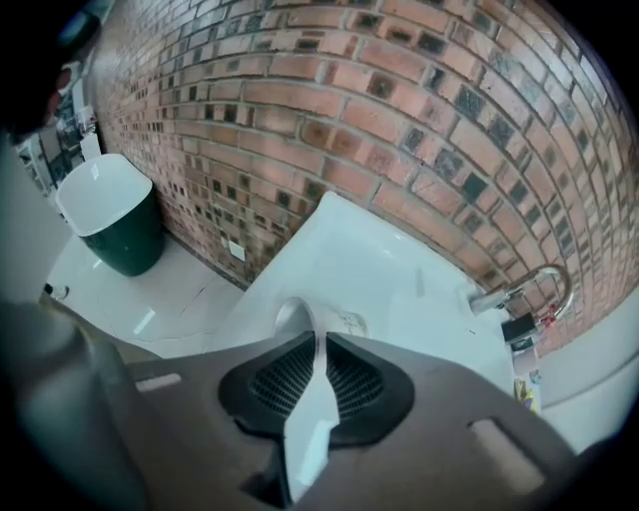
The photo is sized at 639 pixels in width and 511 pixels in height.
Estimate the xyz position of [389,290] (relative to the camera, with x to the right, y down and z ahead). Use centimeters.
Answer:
(13.2, 6.6, 27.0)

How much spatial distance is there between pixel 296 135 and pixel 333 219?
0.669 feet

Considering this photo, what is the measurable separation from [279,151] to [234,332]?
0.37 m

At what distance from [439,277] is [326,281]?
296mm

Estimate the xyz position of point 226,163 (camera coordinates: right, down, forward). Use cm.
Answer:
(-28.9, -28.5, 37.3)

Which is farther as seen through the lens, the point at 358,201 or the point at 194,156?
the point at 194,156

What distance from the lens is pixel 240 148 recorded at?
1.077 feet

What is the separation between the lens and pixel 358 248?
0.974ft

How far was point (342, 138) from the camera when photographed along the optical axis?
0.25 metres

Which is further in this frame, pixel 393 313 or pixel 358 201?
pixel 358 201

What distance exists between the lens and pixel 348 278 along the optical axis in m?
0.26

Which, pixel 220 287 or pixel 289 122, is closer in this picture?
pixel 289 122

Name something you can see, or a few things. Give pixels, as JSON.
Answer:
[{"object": "white cup", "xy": [296, 317]}]

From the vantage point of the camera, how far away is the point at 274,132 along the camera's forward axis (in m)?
0.28

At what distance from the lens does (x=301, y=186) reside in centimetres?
35.1

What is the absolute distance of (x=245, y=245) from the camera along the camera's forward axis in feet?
2.00

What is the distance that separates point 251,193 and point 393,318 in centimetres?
49.2

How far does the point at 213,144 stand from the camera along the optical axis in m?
0.34
